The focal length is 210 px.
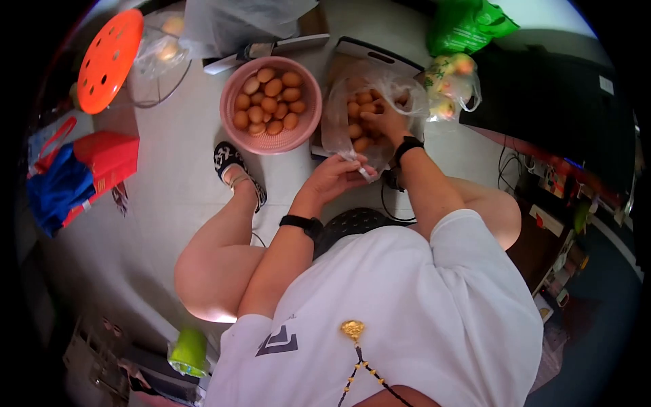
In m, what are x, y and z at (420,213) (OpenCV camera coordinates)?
(0.158, -0.008, 0.349)

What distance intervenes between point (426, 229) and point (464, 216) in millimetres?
81

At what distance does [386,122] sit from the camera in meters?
0.420

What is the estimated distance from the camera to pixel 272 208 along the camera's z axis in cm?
70.6

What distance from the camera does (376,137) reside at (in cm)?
60.9

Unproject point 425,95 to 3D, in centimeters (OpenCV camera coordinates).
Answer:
(20.5, -27.0, 36.8)

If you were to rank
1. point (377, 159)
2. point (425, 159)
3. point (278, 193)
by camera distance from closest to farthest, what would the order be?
point (425, 159), point (377, 159), point (278, 193)

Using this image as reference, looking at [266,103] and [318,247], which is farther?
[266,103]

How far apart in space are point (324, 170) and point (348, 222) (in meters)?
0.324

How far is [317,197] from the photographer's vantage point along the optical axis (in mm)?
400

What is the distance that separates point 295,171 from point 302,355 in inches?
23.09

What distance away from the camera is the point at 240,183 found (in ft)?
1.809

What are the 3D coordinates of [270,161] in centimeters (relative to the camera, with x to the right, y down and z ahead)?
(-19.7, -18.0, 63.0)

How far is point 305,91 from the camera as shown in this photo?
508 millimetres

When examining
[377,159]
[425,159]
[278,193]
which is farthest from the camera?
[278,193]

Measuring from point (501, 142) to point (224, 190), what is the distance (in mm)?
1179

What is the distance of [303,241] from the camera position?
0.353 metres

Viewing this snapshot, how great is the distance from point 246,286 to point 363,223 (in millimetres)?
463

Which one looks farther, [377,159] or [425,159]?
[377,159]

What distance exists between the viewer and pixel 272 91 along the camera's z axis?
0.448 m

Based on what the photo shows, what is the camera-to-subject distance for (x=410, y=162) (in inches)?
14.42

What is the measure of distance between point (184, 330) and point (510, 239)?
1.561 m

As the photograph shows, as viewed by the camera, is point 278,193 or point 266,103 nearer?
point 266,103
